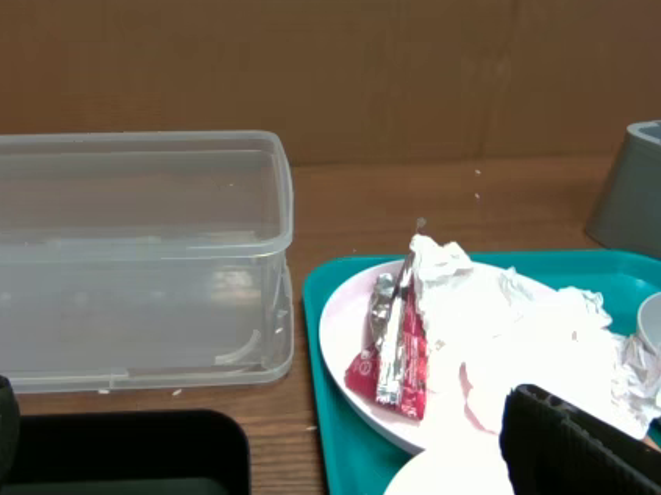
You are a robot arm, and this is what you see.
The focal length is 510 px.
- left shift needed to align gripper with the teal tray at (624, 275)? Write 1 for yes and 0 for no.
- 0
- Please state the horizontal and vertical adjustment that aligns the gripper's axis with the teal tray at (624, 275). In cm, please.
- right: 29.2 centimeters and down: 14.3 centimeters
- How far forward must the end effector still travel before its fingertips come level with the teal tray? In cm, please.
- ~27.7 centimeters
